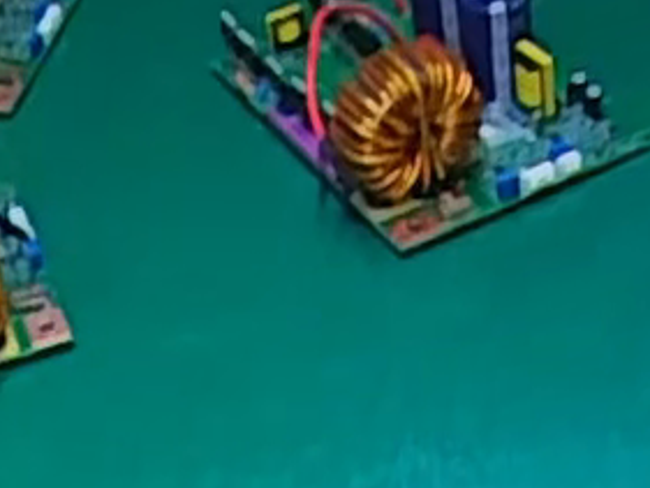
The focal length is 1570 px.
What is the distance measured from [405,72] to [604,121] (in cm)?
11.5

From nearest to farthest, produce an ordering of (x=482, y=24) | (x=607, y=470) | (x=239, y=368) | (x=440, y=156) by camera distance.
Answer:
(x=607, y=470)
(x=239, y=368)
(x=440, y=156)
(x=482, y=24)

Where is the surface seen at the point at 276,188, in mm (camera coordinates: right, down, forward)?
(-22, -25, 720)

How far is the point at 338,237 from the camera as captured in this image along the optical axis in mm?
681

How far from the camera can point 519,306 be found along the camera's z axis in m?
0.623

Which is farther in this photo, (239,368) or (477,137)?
(477,137)

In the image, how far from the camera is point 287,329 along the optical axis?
0.621 meters

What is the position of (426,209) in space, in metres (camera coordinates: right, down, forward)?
(0.044, -0.015, 0.670)

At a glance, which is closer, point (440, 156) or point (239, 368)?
point (239, 368)

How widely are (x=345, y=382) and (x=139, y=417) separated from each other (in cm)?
7.9

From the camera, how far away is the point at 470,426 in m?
0.575

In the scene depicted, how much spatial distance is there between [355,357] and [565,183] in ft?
0.465

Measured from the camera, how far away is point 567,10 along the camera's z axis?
104.6 cm

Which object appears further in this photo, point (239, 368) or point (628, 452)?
point (239, 368)

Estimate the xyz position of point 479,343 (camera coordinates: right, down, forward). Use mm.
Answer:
(60, 38, 604)

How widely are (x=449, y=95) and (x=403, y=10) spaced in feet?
0.466

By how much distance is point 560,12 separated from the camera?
1042 mm

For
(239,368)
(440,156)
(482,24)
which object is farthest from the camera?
(482,24)

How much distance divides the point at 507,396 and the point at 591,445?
1.54 inches

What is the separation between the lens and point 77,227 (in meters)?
0.688

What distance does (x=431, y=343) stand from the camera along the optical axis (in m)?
0.609

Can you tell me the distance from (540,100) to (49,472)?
0.917 ft

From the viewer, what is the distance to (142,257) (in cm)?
66.8
